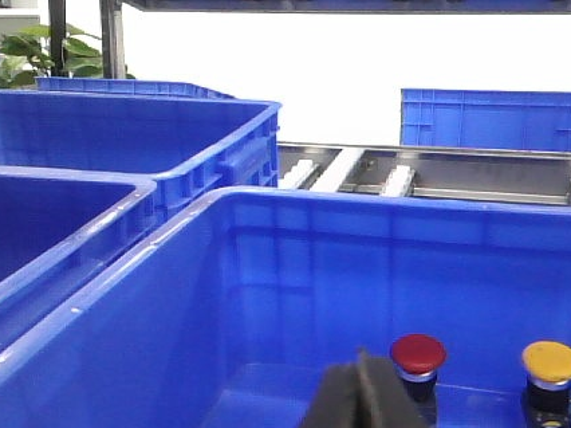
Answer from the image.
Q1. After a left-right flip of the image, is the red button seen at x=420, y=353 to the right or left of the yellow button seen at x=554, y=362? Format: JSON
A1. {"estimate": "right"}

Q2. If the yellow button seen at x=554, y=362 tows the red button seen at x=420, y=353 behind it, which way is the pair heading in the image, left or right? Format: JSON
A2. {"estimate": "right"}

